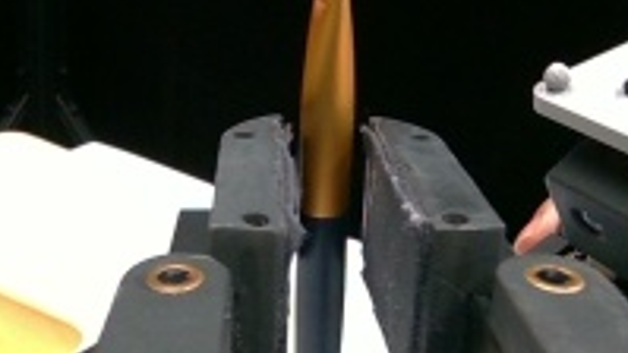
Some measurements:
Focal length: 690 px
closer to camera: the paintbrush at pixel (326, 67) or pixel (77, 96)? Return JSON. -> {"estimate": "paintbrush at pixel (326, 67)"}
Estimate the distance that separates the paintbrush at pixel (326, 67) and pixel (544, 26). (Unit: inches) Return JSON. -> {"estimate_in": 39.5}
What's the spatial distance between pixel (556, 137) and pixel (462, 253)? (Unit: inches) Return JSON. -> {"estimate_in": 41.5}
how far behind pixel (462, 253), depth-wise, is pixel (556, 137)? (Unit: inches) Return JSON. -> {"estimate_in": 39.0}
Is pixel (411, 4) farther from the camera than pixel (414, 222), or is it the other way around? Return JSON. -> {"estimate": "pixel (411, 4)"}
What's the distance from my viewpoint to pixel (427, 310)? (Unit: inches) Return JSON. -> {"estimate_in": 3.2}
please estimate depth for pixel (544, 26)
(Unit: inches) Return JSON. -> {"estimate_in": 40.2}
